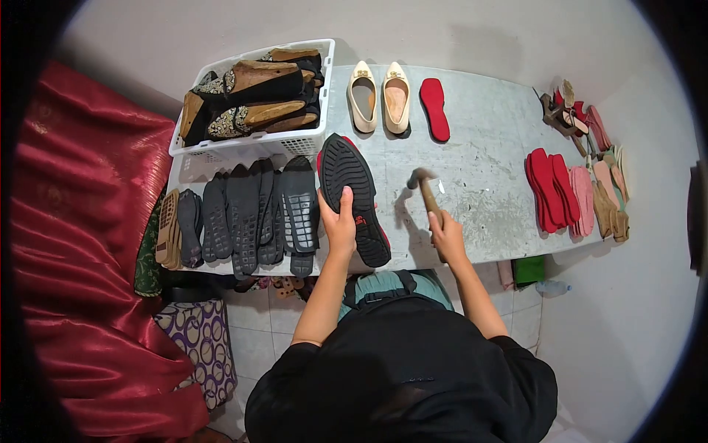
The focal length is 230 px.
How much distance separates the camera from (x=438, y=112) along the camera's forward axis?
1.948 ft

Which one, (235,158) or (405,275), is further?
(235,158)

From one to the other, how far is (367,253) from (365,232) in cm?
4.4

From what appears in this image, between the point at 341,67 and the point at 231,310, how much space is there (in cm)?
146.5

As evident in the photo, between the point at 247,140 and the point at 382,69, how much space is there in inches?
20.76

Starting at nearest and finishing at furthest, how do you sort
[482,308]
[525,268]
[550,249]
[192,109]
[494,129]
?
[482,308] < [192,109] < [550,249] < [494,129] < [525,268]

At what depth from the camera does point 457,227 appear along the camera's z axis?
0.425 metres

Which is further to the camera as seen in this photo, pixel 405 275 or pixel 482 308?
pixel 405 275

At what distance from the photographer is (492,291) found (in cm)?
126.5

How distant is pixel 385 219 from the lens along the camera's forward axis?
56.7cm

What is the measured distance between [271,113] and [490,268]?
1400 mm

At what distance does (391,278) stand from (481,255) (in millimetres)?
286

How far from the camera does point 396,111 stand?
0.598 meters

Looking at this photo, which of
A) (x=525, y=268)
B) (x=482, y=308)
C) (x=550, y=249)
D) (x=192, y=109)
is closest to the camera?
(x=482, y=308)

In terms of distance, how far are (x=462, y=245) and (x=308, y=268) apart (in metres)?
0.361

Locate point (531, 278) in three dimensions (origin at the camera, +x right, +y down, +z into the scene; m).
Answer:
(1.199, 0.411, 1.204)

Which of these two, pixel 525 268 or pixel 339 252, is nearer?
pixel 339 252

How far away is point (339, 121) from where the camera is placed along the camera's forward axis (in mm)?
621

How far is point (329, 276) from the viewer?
0.369m

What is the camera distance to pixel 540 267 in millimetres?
1225

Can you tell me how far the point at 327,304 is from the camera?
363mm

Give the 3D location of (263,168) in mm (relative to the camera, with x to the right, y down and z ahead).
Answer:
(-261, -136, 569)

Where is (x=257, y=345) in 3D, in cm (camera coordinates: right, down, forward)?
(-66.4, 82.1, 120.6)
